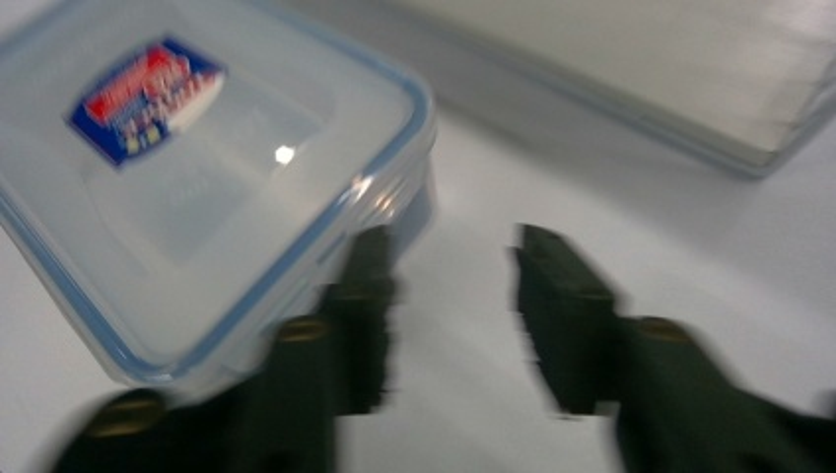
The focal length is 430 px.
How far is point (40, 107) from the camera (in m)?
0.161
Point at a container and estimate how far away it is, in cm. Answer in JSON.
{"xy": [215, 136], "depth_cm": 13.9}
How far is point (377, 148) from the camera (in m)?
0.129
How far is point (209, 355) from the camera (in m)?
0.108
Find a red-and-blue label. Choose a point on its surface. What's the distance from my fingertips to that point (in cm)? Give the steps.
Where the fingertips would meet: pixel (451, 261), depth ≈ 11.2 cm
Red-and-blue label: pixel (154, 93), depth ≈ 15.2 cm
Ahead = object depth - fingertip depth = 15.2 - 11.2 = 4.0 cm
Right of the fingertips ≈ -10.3 cm
Down from the fingertips ≈ -5.8 cm
Straight-line distance = sqrt(ahead^2 + right^2 + down^2) = sqrt(4.0^2 + (-10.3)^2 + (-5.8)^2) = 12.5 cm
